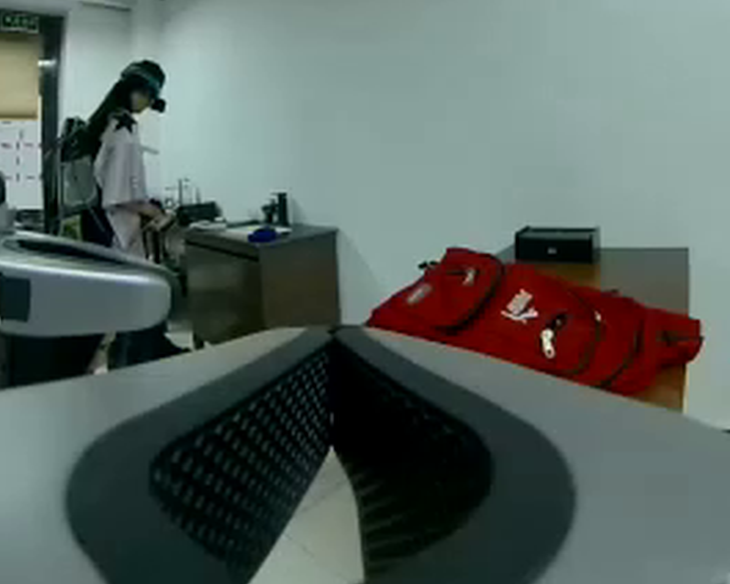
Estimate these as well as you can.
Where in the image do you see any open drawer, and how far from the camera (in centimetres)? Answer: open drawer not visible
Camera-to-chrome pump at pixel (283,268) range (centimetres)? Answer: chrome pump not visible
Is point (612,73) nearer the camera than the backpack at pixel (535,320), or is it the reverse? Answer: the backpack at pixel (535,320)
